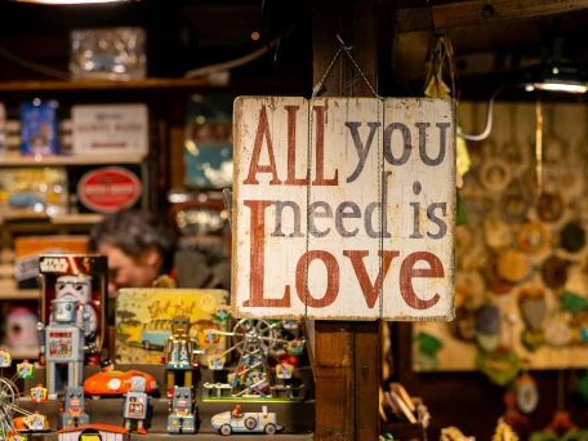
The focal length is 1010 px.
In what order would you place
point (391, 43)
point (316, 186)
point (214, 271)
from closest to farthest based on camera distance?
1. point (316, 186)
2. point (391, 43)
3. point (214, 271)

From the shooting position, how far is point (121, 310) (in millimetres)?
4168

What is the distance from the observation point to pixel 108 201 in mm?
6171

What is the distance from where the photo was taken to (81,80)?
6153 millimetres

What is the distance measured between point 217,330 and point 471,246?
8.93 feet

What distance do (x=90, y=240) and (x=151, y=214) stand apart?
14.2 inches

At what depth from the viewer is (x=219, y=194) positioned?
244 inches

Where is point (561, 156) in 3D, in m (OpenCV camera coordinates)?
(1.67, -0.40, 6.32)

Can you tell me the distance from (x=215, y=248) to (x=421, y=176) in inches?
118

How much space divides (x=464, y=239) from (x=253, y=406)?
9.30ft

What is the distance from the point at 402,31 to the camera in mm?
3655

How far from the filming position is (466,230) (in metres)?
6.28

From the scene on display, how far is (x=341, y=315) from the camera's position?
10.5 ft

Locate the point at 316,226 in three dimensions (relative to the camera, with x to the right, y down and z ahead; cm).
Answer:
(7, 2, 319)

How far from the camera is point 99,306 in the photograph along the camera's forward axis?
4173mm

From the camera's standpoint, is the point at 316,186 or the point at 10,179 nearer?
the point at 316,186

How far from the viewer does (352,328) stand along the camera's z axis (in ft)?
10.7

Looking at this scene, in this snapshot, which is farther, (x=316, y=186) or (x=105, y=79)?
(x=105, y=79)

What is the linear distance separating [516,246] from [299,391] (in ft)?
9.43

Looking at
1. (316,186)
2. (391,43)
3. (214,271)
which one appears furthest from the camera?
(214,271)

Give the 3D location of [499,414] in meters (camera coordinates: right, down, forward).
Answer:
(1.32, 1.24, 6.44)

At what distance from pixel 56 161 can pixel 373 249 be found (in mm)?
3431

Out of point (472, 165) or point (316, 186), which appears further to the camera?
point (472, 165)
